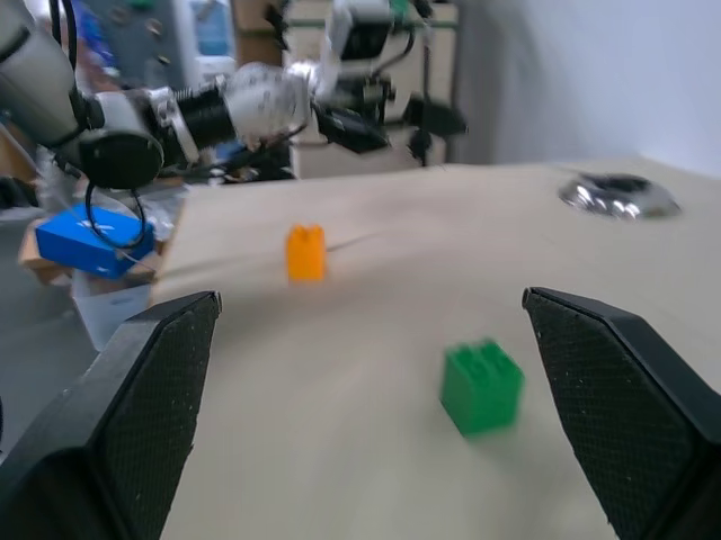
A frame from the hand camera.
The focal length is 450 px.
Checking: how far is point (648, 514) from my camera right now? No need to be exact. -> 63 mm
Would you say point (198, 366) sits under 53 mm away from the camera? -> nope
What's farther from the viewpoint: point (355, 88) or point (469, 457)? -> point (355, 88)
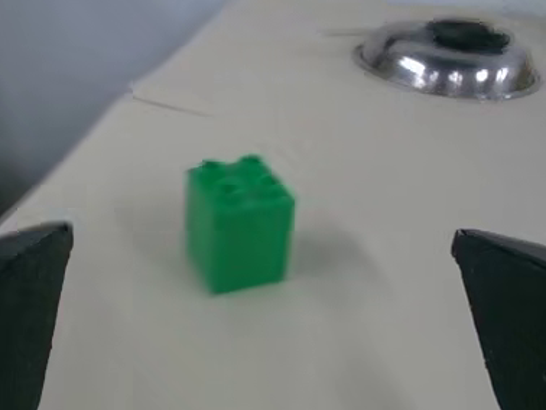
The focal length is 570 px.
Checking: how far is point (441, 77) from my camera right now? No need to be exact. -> 482 mm
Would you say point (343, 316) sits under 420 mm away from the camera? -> yep
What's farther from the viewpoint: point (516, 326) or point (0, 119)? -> point (0, 119)
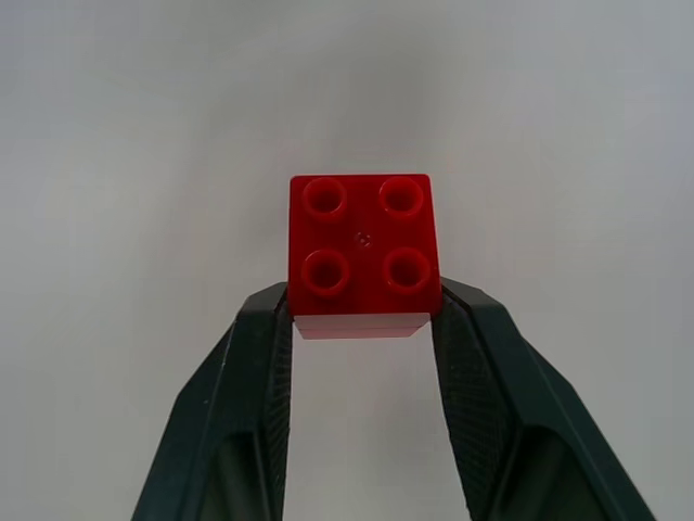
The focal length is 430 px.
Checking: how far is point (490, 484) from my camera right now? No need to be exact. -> 63 mm
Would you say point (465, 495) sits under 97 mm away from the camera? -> yep
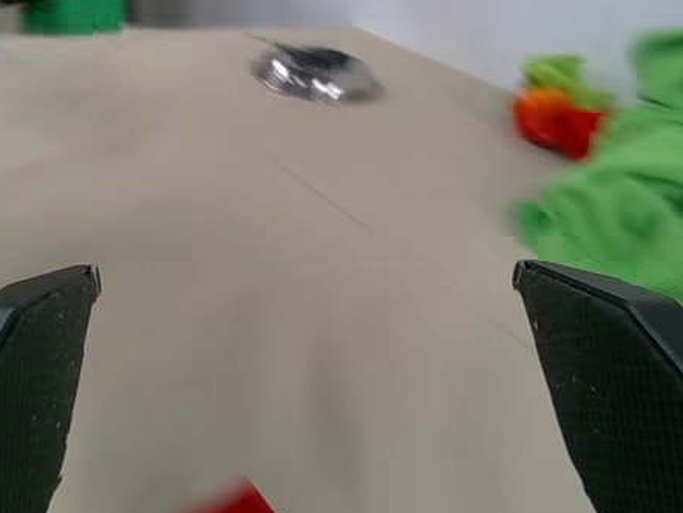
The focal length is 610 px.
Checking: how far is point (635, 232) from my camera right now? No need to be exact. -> 426 mm
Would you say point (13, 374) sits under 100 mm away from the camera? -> yep
